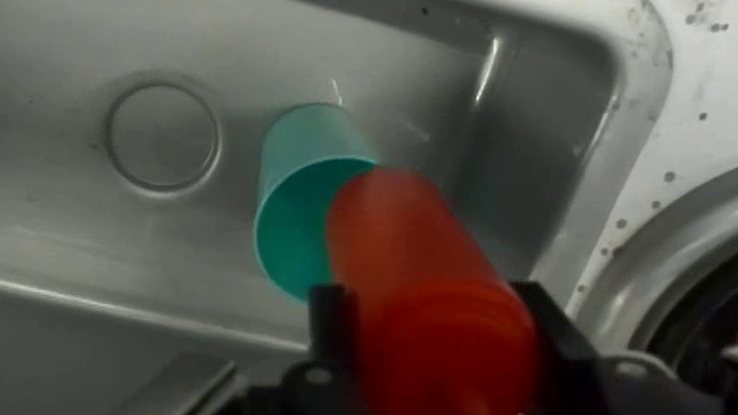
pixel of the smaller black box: no smaller black box in view
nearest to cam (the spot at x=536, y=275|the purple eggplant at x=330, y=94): not found
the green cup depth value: 23.0cm
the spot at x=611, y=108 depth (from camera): 20.9cm
